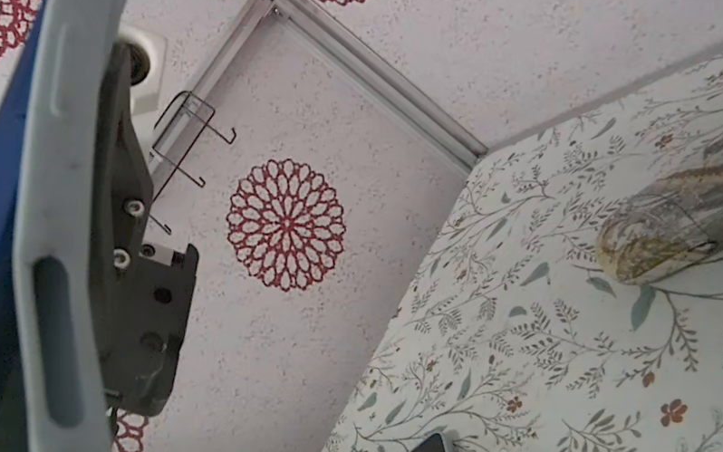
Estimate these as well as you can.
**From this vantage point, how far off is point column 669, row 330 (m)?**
Depth: 0.471m.

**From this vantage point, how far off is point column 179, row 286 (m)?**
Depth: 0.203m.

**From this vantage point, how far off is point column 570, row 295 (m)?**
Depth: 0.572m.

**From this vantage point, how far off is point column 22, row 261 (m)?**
Depth: 0.070m.

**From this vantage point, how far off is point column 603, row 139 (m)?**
Depth: 0.688m.

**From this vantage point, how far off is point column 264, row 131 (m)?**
Depth: 0.835m.

